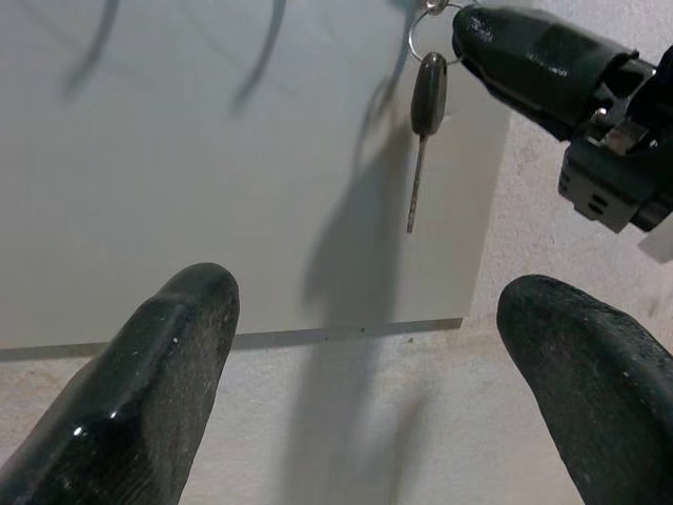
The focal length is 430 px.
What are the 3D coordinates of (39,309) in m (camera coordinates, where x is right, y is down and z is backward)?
(-0.130, 0.025, -0.184)

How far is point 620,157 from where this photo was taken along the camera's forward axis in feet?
0.44

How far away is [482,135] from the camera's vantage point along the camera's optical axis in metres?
0.22

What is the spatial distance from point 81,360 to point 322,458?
150 millimetres

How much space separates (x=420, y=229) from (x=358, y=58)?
0.298 ft

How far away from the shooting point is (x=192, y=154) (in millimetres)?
182

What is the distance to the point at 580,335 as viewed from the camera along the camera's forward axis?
7.3 cm

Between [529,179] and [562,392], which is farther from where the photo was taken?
[529,179]

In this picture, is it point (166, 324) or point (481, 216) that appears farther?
point (481, 216)

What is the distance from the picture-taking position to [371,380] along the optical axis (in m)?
0.26

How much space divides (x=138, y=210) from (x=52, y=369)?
86 mm

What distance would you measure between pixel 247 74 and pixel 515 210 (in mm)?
163

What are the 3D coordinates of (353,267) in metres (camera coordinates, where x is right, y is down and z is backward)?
(0.007, 0.009, -0.225)

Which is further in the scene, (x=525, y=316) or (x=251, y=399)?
(x=251, y=399)

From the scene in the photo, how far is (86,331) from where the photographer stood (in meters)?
0.19

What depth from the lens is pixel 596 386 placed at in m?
0.07

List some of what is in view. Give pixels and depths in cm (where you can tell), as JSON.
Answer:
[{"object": "key", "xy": [423, 117], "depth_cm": 19.3}, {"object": "ring", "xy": [423, 29]}]

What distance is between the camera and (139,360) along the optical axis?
0.06 m
